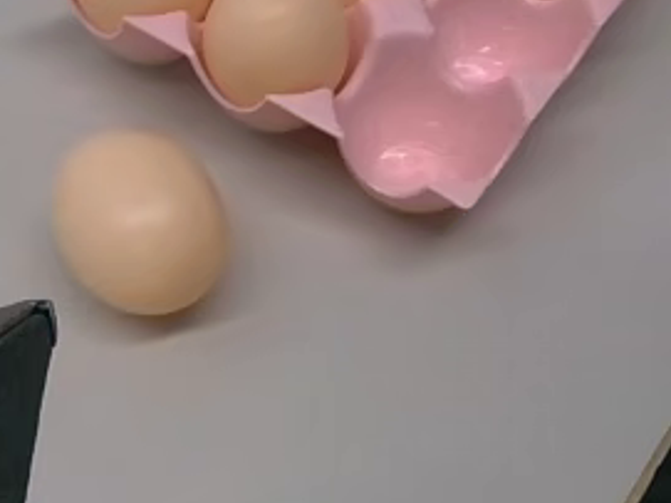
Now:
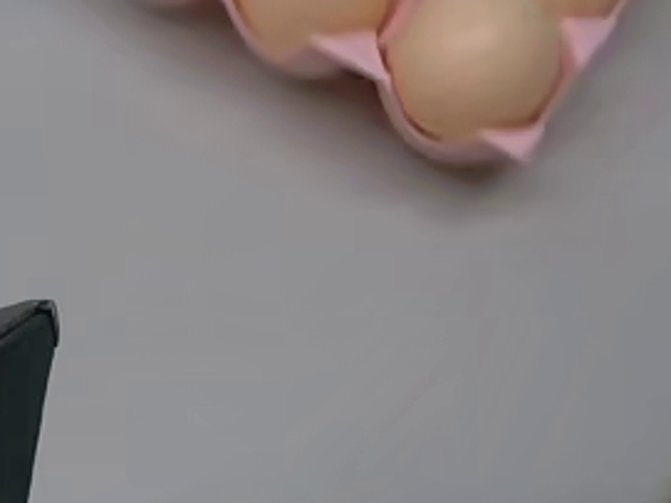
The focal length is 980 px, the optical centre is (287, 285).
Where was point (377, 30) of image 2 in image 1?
[335, 89]
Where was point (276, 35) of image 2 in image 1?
[239, 94]
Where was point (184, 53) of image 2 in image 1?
[160, 109]
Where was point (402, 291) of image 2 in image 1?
[359, 336]
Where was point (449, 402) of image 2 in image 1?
[400, 443]
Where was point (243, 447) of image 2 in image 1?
[199, 487]
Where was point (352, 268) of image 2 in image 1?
[312, 315]
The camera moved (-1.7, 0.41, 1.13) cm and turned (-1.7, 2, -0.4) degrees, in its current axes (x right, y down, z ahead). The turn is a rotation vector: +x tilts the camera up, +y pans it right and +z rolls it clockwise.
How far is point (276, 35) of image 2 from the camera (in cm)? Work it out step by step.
In image 1: (239, 94)
Lens distortion: small
With the camera's turn undone = (239, 94) rotated by (1.7, -2, 0.4) degrees = (206, 63)
Disparity in x = 206 - 276 = -70 px
Pixels from centre = 206 - 287 = -81 px
Depth = (focal length × move right - pixels from centre × move ahead) / disparity = (980 × (-1.7) - (-81) × 1.13) / (-70) = (-1666 - (-91.53)) / (-70) = -1574.47 / (-70) = 22.5 cm
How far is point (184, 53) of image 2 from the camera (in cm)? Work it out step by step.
In image 1: (160, 109)
Lens distortion: small
With the camera's turn undone = (160, 109) rotated by (1.7, -2, 0.4) degrees = (126, 77)
Disparity in x = 126 - 184 = -58 px
Pixels from centre = 126 - 287 = -161 px
Depth = (focal length × move right - pixels from centre × move ahead) / disparity = (980 × (-1.7) - (-161) × 1.13) / (-58) = (-1666 - (-181.93)) / (-58) = -1484.07 / (-58) = 25.6 cm
